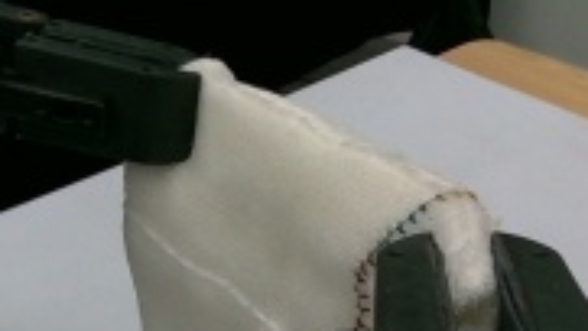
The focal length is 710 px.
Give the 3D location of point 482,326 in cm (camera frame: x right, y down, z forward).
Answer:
(2.6, 2.3, 9.5)

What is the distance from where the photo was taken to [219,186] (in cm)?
17.1

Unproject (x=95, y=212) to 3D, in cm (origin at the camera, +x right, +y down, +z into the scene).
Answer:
(-12.6, 3.2, 47.9)

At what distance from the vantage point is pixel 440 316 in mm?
81

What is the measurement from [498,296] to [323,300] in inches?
1.96

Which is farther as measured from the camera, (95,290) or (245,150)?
(95,290)

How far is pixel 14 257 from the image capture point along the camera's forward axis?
44.8 cm

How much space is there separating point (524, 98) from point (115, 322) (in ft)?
1.083

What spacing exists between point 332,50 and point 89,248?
131.7cm

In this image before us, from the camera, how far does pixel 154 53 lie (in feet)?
0.594

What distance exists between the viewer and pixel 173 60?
0.179 meters

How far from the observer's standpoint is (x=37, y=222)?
47.9 cm

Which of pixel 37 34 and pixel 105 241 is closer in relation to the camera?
pixel 37 34

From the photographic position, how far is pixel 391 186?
0.426 ft

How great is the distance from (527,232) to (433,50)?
51.12 inches

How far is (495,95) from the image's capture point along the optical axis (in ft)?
1.749

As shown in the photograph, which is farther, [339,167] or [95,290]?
[95,290]

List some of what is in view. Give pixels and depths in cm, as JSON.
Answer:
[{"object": "cloth", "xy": [251, 296], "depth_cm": 16.3}]
